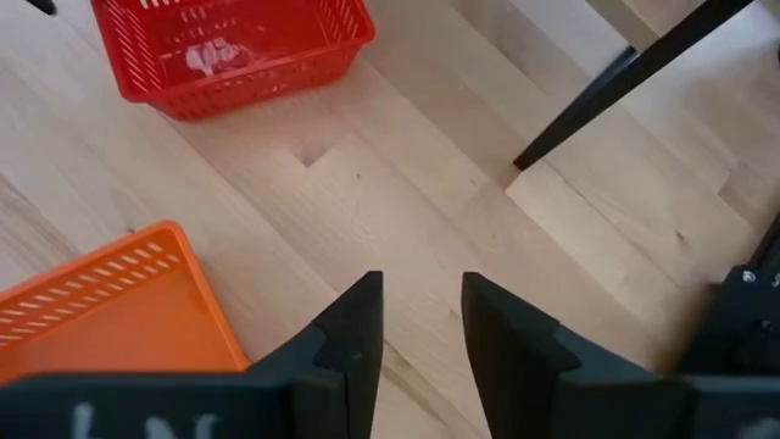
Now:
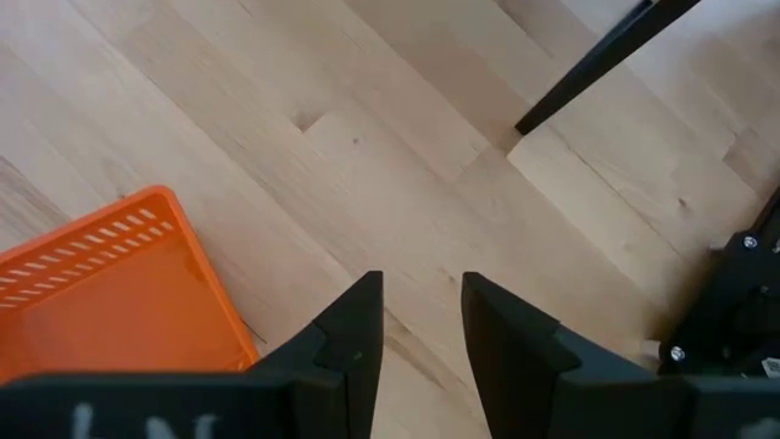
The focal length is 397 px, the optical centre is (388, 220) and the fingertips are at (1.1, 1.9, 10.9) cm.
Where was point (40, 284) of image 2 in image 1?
[47, 316]
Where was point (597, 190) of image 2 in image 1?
[595, 224]
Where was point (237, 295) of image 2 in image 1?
[240, 327]
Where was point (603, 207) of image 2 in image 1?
[602, 241]
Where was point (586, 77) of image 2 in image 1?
[583, 116]
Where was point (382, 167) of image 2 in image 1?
[383, 201]
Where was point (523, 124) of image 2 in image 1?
[521, 160]
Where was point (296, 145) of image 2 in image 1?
[301, 181]
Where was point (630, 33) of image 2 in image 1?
[624, 75]
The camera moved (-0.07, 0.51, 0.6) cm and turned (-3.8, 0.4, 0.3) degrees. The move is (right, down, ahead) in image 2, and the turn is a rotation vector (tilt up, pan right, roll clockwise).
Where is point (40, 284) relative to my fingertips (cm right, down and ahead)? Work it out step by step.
Same point in image 1: (47, 316)
Lens distortion: small
With the camera's turn undone = (47, 316) rotated by (3.8, -0.4, -0.3) degrees = (47, 291)
Disparity in x = 47 − 40 = 7 px, too small to triangulate
Depth ≈ 21.5 cm
Right of the camera ≈ -19.1 cm
Down from the camera ≈ 3.5 cm
From the fingertips = (right, down, depth) − fingertips = (-19.1, 3.5, 21.5) − (1.1, 1.9, 10.9) = (-20.2, 1.6, 10.6) cm
Between the fingers? no
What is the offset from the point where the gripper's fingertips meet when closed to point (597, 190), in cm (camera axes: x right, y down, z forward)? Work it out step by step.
Same point in image 1: (595, 224)
Lens distortion: small
With the camera's turn undone = (595, 224) rotated by (3.8, -0.4, -0.3) degrees = (592, 197)
Disparity in y = 197 − 190 = 7 px, too small to triangulate
Depth ≈ 30.6 cm
Right of the camera ≈ 16.3 cm
Down from the camera ≈ -2.3 cm
From the fingertips = (right, down, depth) − fingertips = (16.3, -2.3, 30.6) − (1.1, 1.9, 10.9) = (15.2, -4.2, 19.7) cm
Between the fingers? no
